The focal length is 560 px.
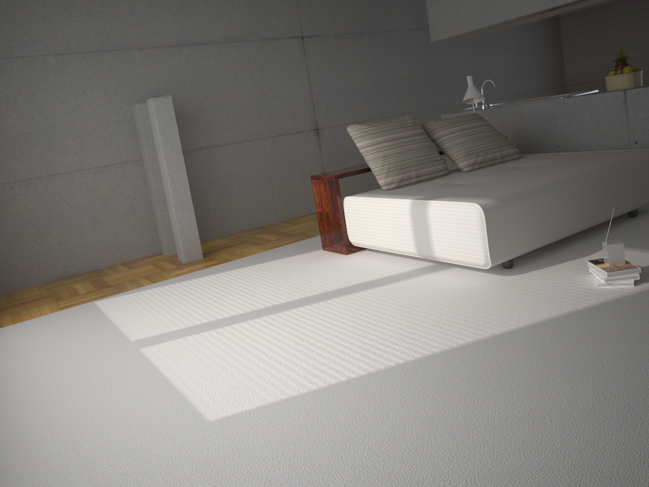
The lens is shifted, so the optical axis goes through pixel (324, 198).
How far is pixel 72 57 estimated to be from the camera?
591 centimetres

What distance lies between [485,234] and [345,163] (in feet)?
14.2

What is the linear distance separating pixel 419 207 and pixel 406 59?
4.80 m

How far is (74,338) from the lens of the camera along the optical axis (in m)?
3.87

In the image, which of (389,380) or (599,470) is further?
(389,380)

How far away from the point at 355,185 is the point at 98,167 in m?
3.42

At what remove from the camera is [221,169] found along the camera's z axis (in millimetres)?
6830

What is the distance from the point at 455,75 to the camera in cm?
885

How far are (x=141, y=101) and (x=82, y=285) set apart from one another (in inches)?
84.1

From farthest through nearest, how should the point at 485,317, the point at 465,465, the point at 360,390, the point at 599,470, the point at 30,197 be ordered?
the point at 30,197, the point at 485,317, the point at 360,390, the point at 465,465, the point at 599,470

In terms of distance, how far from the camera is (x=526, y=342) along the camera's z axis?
2.69m

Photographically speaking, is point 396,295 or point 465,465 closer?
point 465,465

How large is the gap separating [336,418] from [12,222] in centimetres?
470

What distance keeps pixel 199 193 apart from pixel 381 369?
4.49 metres

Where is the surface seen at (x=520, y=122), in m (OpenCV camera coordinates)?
(2.26, -0.88, 6.47)

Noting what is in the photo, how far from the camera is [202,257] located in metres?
5.74

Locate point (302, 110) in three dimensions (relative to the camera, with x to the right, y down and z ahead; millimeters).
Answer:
(-297, -1162, 7399)

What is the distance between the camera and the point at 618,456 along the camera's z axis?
178 centimetres

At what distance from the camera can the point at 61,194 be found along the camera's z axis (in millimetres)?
5893

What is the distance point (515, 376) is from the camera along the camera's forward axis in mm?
2385

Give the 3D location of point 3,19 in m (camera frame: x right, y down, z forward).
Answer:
(-3.19, -1.78, 5.56)

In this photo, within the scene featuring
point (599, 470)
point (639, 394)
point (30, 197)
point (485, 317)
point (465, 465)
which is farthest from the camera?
point (30, 197)

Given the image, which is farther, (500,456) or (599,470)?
(500,456)
